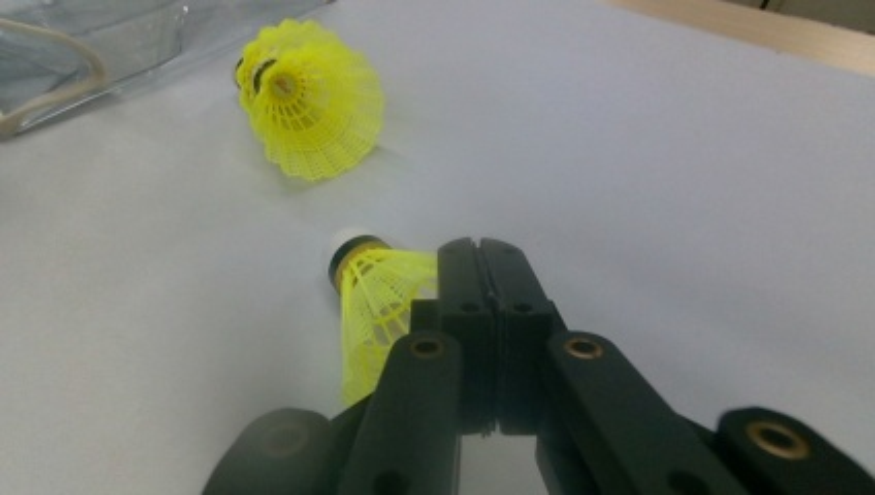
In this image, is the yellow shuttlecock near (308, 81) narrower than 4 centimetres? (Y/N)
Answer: N
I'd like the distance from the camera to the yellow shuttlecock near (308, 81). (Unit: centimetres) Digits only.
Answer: 24.1
